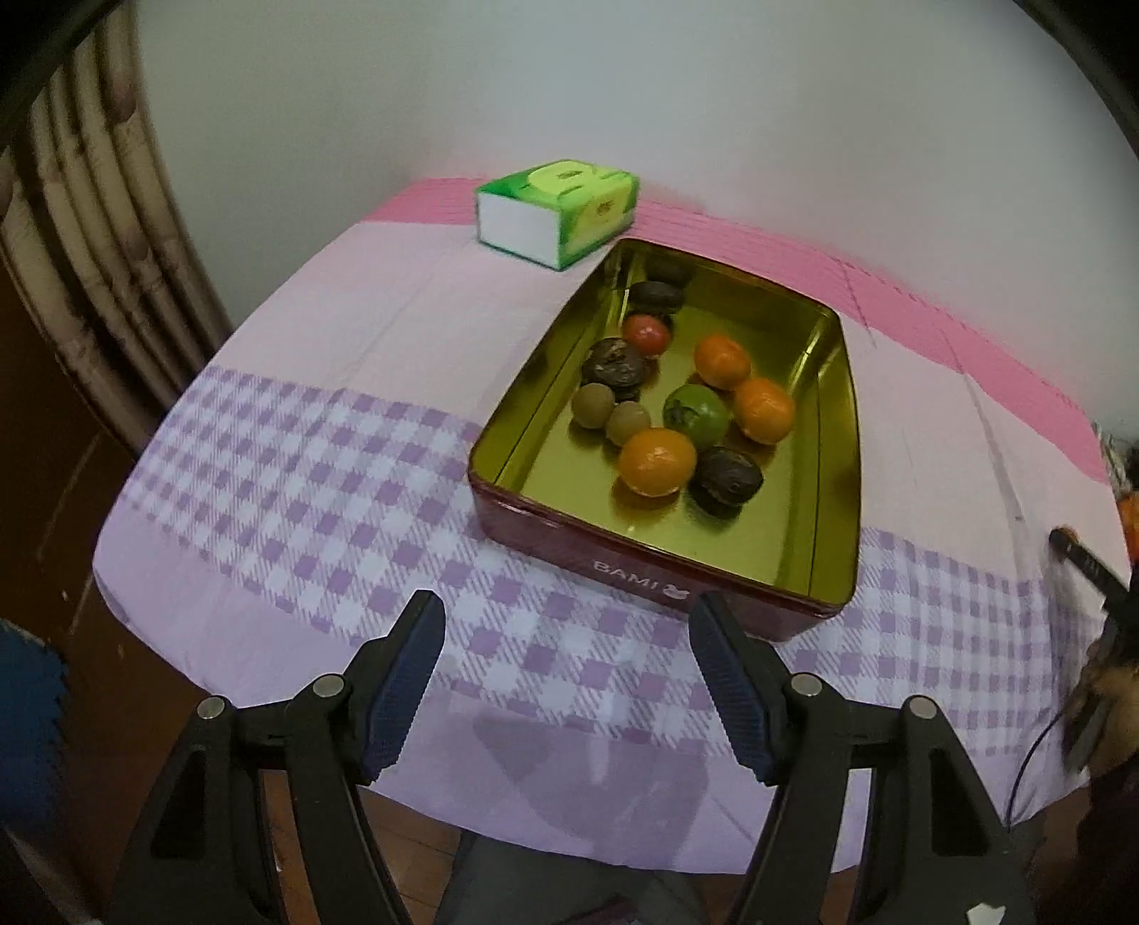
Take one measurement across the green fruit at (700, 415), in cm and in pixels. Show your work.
Physical span: about 3.7 cm
Edges: (670, 394), (725, 434)
Span in the image = sqrt((725 - 670)^2 + (434 - 394)^2) = 68 px
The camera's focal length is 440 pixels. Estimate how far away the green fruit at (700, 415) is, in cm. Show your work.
Distance = focal length * physical span / span in the image = 440 * 3.7 / 68 = 23.9 cm
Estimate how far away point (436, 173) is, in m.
0.465
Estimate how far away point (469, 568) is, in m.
0.201
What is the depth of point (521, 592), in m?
0.197
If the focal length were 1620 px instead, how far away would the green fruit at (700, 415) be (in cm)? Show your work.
Distance = focal length * physical span / span in the image = 1620 * 3.7 / 68 = 88.1 cm
